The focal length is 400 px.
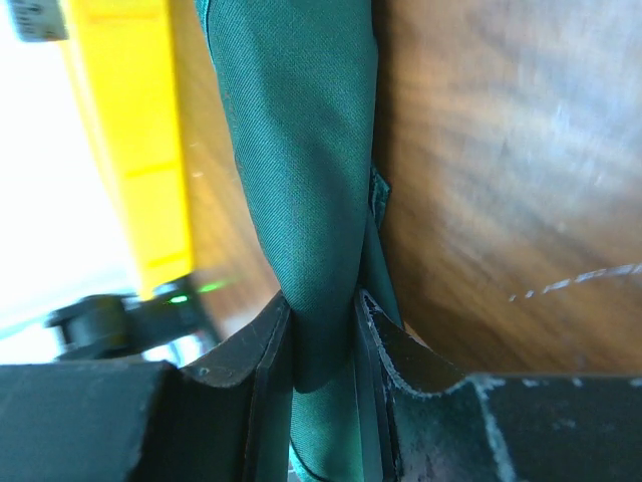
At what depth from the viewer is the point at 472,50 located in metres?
0.091

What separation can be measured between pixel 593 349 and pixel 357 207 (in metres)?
0.068

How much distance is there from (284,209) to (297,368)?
1.99 inches

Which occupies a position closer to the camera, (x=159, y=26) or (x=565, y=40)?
(x=565, y=40)

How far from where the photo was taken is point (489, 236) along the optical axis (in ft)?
0.341

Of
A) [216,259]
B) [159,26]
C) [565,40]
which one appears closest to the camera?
[565,40]

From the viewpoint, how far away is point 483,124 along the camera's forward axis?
9.5cm

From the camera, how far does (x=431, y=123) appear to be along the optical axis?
0.108 meters

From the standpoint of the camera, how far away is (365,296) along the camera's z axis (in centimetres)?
12.8

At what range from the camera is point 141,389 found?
0.112 ft

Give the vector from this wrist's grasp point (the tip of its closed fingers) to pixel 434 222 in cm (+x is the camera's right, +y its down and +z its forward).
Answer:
(3.3, -2.5, -3.0)

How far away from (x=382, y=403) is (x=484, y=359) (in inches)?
2.33

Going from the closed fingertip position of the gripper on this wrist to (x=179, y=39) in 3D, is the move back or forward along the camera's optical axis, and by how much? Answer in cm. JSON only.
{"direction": "forward", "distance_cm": 11.4}

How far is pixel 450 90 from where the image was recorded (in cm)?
10.0

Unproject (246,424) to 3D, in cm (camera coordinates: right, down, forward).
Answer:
(-1.3, 2.7, 6.1)

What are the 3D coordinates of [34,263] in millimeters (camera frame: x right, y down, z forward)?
(-527, 29, 698)

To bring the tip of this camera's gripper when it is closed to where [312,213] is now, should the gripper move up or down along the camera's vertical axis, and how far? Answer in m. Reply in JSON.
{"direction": "up", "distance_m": 0.027}

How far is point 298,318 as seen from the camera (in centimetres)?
11.9

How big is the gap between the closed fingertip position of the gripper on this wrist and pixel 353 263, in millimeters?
32

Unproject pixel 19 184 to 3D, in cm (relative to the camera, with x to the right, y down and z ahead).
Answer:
(-46.6, -9.5, 58.6)

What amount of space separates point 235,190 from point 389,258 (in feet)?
0.492

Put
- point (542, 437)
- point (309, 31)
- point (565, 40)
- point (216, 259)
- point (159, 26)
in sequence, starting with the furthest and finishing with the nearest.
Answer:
point (216, 259) > point (159, 26) > point (309, 31) > point (565, 40) > point (542, 437)

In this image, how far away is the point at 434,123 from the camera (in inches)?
4.22

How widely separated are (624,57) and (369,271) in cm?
8.8

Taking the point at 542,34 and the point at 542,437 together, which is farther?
the point at 542,34

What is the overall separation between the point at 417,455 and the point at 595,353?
0.058 m

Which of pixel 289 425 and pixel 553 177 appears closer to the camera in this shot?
pixel 553 177
